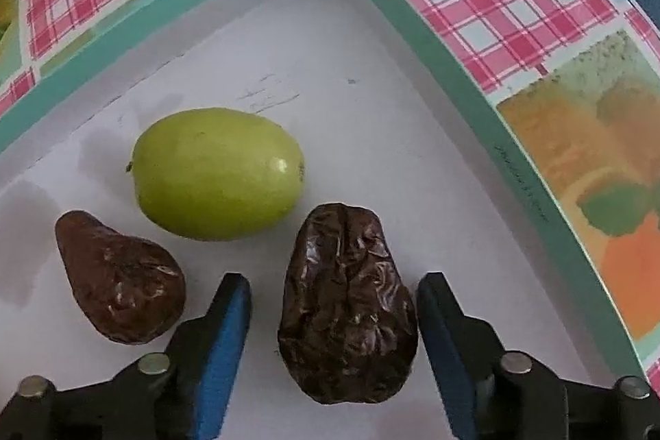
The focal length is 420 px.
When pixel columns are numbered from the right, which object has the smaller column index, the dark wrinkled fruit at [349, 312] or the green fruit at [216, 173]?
The dark wrinkled fruit.
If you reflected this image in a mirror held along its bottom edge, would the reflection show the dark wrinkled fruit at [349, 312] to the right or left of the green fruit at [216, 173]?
Right.
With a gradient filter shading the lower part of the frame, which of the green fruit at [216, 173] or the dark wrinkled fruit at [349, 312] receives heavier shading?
The dark wrinkled fruit.
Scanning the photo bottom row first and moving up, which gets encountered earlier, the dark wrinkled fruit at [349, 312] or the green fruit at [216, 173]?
The dark wrinkled fruit.
